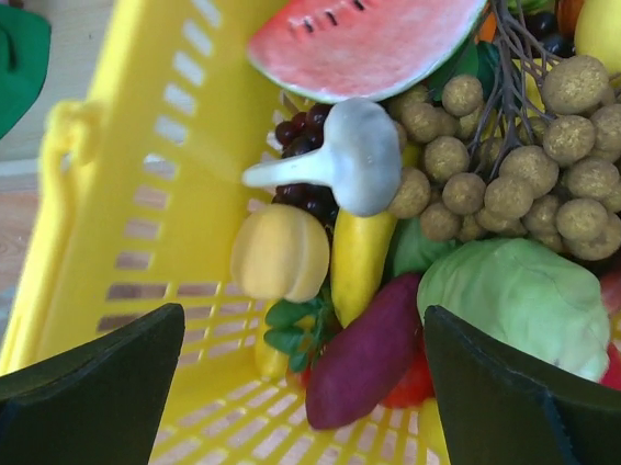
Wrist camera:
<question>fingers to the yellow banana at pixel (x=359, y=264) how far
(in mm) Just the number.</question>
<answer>121</answer>
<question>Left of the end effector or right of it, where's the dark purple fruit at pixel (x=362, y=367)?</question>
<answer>right</answer>
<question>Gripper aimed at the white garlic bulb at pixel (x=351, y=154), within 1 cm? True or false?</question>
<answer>false</answer>
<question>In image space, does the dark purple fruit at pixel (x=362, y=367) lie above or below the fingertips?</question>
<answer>below</answer>
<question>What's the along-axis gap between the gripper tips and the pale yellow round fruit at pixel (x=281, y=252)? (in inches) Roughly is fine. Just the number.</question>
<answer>3</answer>
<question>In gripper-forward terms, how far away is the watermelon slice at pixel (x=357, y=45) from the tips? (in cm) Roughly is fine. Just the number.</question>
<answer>15</answer>
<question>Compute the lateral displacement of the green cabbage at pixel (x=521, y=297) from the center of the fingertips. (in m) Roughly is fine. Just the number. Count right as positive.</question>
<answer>0.10</answer>
